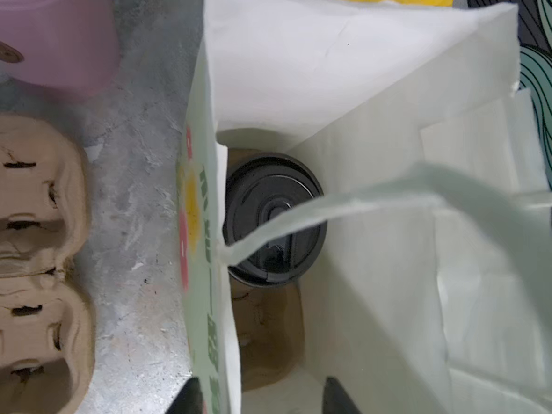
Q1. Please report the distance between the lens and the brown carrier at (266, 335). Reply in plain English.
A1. Approximately 32.5 cm.

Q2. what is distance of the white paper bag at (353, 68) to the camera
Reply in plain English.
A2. Its depth is about 14.1 cm.

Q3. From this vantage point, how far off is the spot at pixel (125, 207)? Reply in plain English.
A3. Estimated at 30.4 cm.

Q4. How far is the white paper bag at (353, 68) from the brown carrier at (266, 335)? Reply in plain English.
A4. Close to 26.3 cm.

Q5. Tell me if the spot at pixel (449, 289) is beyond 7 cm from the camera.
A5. Yes.

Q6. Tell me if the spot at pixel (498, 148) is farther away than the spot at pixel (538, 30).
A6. No.

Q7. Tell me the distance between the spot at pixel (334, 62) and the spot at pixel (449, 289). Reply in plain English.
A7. Roughly 11.5 cm in a straight line.

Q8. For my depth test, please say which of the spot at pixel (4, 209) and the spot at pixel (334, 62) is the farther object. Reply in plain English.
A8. I'd go with the spot at pixel (4, 209).

